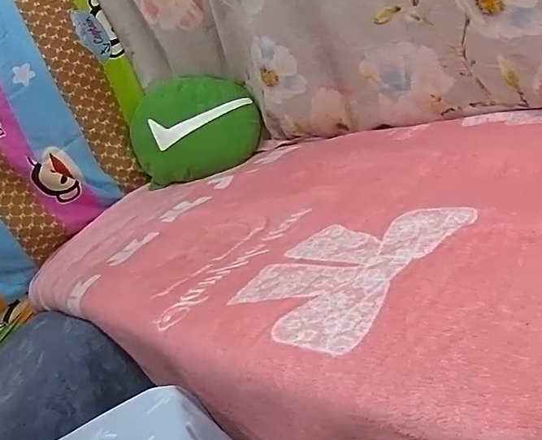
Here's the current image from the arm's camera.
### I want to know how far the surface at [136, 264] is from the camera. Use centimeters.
~89.0 cm

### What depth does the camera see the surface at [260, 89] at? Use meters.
~1.266 m

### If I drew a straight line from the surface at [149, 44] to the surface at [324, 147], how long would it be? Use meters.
~0.647 m

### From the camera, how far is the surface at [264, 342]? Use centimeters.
~48.4 cm

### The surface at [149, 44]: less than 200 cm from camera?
yes

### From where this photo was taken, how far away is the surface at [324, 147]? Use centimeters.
~104.5 cm

